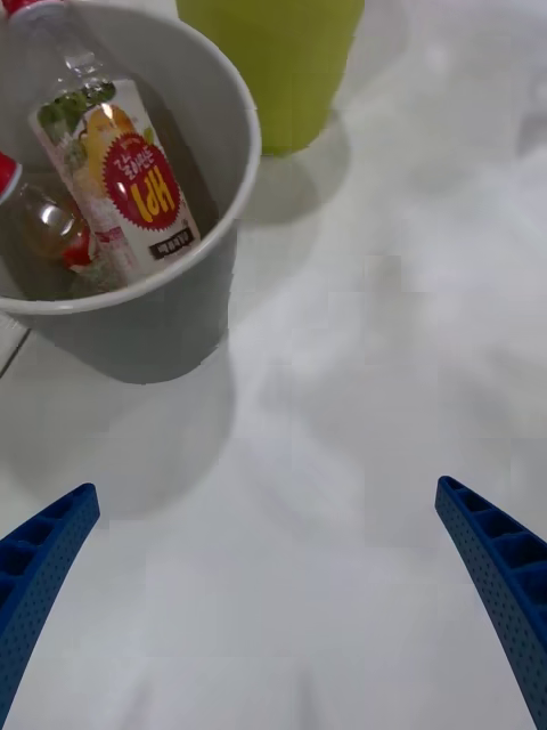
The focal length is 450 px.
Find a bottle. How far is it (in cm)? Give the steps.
Location: (97, 130)
Edges: (47, 154), (142, 100)
Size in the image = sqrt((142 - 47)^2 + (154 - 100)^2) = 109 px
Physical size: about 6.6 cm
Distance = focal length * physical size / size in the image = 450 * 6.6 / 109 = 27.2 cm
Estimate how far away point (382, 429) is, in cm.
42.9
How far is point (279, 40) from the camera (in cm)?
37.5
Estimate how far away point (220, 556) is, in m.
0.388
